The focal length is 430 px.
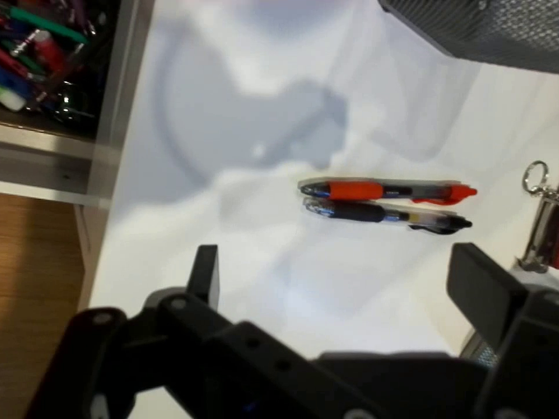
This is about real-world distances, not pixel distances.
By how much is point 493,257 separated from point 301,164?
207 mm

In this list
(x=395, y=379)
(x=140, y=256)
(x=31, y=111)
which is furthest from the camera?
(x=31, y=111)

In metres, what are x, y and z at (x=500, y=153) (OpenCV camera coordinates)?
(0.161, -0.041, 0.325)

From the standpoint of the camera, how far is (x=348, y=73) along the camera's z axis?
0.245 meters

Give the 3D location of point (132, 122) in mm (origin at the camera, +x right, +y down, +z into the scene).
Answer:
(-71, -42, 203)

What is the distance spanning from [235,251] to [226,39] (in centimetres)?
11.7

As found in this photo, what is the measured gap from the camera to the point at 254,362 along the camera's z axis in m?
0.085

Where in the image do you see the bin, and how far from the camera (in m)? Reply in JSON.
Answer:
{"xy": [524, 35], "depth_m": 0.186}

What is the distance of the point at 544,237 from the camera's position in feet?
1.203

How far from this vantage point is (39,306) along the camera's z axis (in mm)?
941

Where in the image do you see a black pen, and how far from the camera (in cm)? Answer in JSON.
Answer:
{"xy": [353, 211], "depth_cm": 26.6}

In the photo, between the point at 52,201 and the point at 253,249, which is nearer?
the point at 253,249

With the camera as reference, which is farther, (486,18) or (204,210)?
(204,210)

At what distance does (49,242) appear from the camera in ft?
2.983

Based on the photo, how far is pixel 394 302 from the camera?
0.331 m

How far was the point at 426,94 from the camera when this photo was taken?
10.83 inches

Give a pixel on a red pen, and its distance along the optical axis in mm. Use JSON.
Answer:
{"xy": [367, 191], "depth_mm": 264}

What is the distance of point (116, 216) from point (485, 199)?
26.8 cm

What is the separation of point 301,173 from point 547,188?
0.744 ft

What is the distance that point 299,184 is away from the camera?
0.257 m
